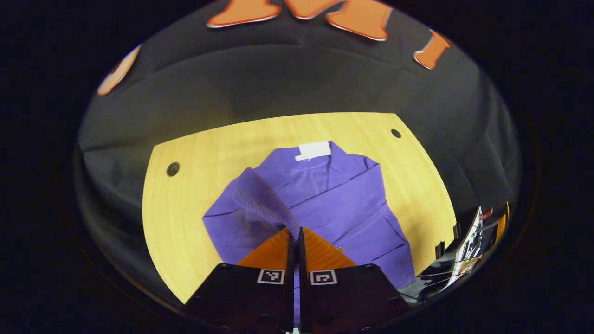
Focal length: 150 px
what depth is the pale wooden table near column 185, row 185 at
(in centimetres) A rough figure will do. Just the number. 37
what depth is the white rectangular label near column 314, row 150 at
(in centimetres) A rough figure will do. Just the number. 45
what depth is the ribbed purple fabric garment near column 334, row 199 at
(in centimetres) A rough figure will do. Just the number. 37
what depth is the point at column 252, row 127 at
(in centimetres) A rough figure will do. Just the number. 50
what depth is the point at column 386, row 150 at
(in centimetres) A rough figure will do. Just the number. 50
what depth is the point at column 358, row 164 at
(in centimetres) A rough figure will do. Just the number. 43
